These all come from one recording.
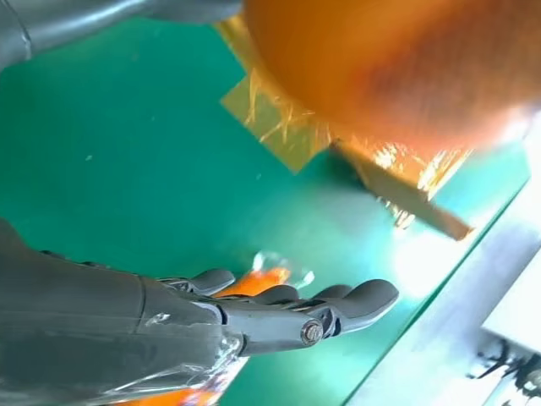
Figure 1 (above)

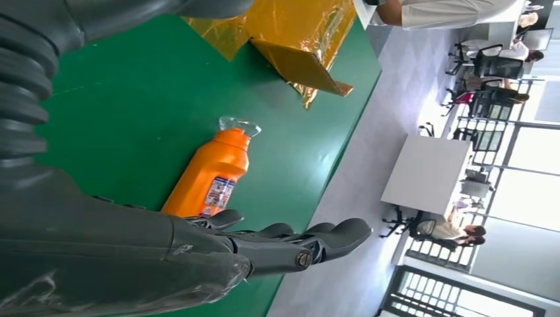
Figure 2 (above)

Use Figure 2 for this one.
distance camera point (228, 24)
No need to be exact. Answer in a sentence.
The camera sees point (228, 24) at a depth of 33 centimetres.

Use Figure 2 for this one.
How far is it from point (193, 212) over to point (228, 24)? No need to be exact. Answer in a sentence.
Between point (193, 212) and point (228, 24), the distance is 22 centimetres.

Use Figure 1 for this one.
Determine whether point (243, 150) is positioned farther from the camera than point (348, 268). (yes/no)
No

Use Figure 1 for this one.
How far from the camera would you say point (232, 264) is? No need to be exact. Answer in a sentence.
Point (232, 264) lies at roughly 29 centimetres from the camera.

